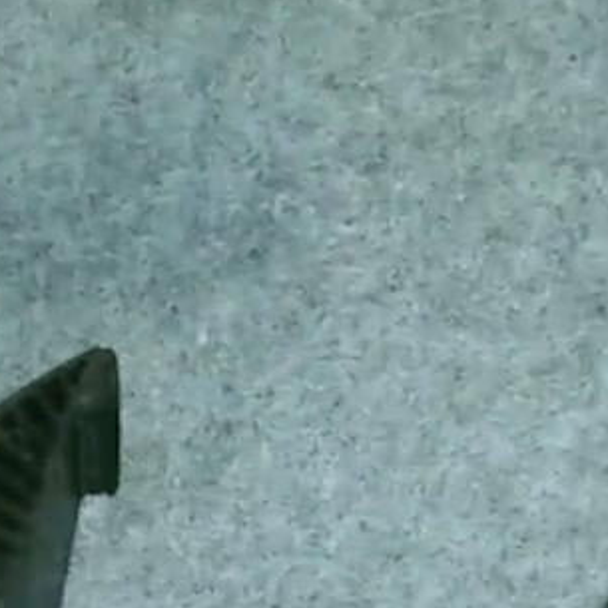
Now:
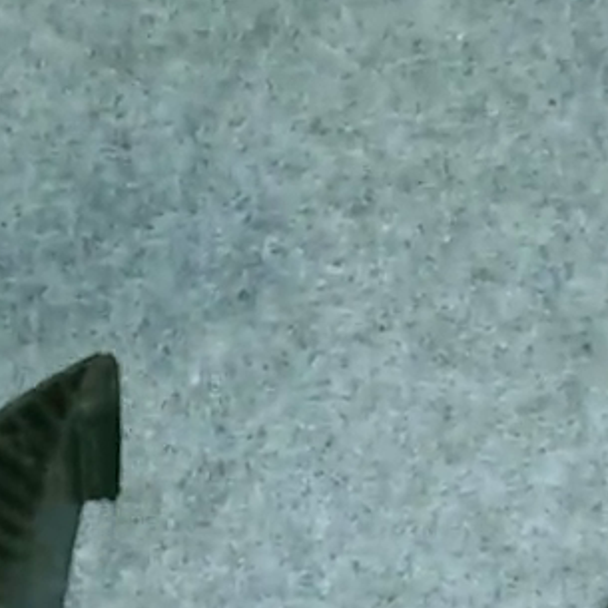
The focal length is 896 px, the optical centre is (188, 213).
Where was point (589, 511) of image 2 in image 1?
[599, 473]
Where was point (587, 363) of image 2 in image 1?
[600, 325]
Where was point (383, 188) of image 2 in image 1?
[398, 145]
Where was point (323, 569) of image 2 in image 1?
[331, 528]
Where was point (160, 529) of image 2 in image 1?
[166, 487]
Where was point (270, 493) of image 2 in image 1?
[277, 453]
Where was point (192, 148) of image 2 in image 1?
[202, 103]
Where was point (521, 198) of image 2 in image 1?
[538, 156]
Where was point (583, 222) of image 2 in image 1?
[599, 182]
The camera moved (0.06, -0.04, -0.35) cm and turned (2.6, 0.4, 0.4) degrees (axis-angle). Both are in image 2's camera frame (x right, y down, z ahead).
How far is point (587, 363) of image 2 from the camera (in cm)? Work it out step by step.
Same point in image 1: (600, 325)
Lens distortion: small
Corrected for the turn = (600, 325) rotated by (-2.6, -0.4, -0.4) degrees = (596, 363)
Shift in x = 596 - 587 = 9 px, too small to triangulate
Depth by eye ~ 18.8 cm
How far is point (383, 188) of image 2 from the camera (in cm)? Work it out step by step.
Same point in image 1: (398, 145)
Lens distortion: small
Corrected for the turn = (398, 145) rotated by (-2.6, -0.4, -0.4) degrees = (391, 184)
Shift in x = 391 - 383 = 8 px, too small to triangulate
Depth by eye ~ 18.5 cm
